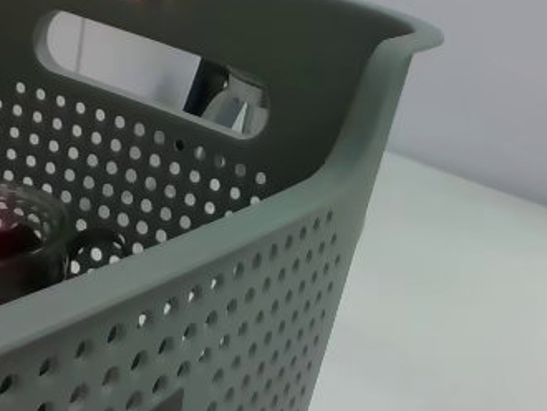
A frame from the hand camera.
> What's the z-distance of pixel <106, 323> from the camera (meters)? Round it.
Close to 0.20 meters.
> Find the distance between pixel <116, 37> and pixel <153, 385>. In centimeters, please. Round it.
41 centimeters or so.
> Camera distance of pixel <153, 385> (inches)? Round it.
Somewhere near 9 inches.
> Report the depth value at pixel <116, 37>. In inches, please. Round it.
It's roughly 24 inches from the lens.
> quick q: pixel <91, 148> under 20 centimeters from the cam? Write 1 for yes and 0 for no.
0
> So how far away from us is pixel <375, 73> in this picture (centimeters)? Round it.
It's 29 centimeters away.
